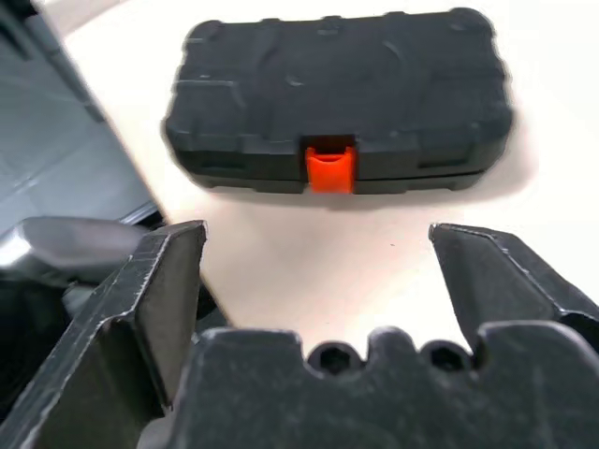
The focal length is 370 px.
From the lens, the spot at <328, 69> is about 24.9 cm away.
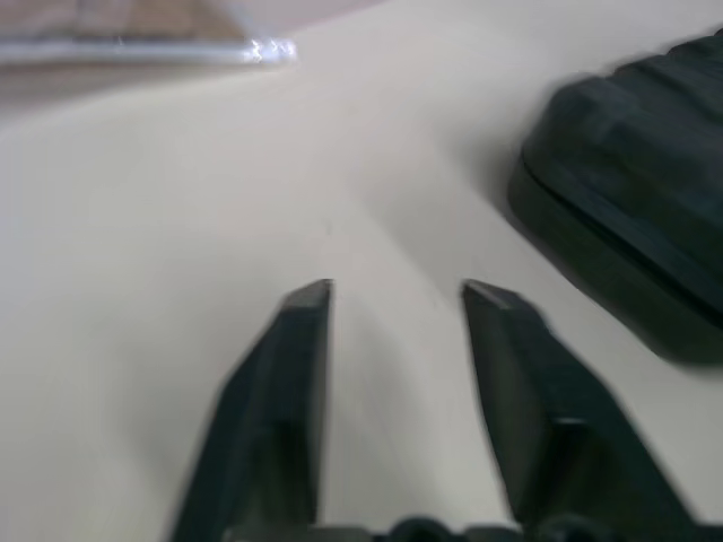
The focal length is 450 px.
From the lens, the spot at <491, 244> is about 19.8 cm away.
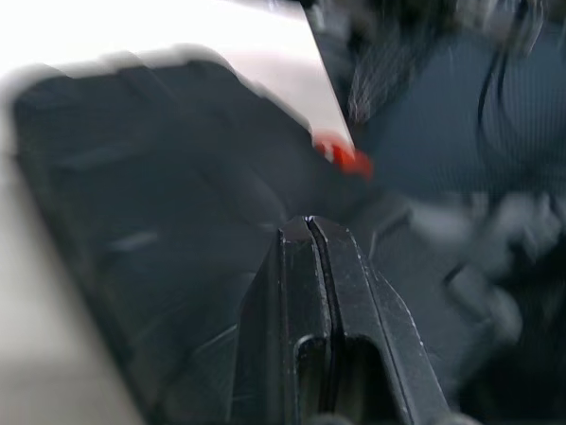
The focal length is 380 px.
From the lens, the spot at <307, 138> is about 20.6 cm away.
